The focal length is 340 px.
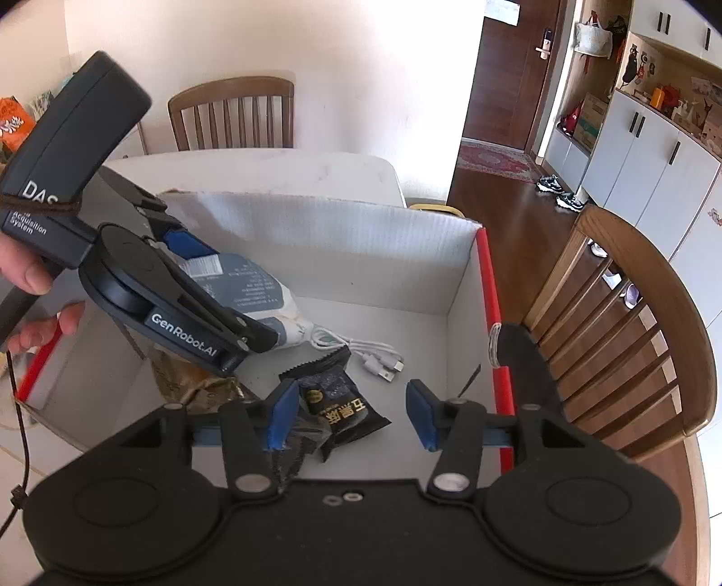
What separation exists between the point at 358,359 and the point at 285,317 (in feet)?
0.238

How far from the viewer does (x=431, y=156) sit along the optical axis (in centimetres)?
117.8

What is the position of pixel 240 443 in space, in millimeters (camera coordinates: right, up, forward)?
(-26, -32, 70)

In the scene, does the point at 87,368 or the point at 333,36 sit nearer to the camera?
the point at 87,368

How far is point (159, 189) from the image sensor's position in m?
0.458

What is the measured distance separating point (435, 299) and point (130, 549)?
0.947 feet

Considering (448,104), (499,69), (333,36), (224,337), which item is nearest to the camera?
(224,337)

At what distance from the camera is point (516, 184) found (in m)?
2.158

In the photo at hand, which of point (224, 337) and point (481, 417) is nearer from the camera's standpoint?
point (481, 417)

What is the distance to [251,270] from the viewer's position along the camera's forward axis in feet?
0.859

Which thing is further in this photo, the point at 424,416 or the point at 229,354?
the point at 229,354

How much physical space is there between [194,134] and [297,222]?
1103 millimetres

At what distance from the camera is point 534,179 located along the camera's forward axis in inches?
88.41

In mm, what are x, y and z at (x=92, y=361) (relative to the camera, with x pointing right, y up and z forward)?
(-195, -41, 191)

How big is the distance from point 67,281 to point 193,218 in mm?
156

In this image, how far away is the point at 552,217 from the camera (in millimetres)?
1922

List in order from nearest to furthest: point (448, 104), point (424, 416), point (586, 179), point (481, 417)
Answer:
point (481, 417)
point (424, 416)
point (448, 104)
point (586, 179)

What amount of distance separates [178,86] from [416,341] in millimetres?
1315

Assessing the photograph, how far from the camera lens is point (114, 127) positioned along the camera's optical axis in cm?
8.4

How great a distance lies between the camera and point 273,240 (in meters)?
0.274

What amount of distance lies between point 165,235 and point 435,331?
0.239 metres

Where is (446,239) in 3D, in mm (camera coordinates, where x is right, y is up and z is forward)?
(71, 52, 247)

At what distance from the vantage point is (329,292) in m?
0.311
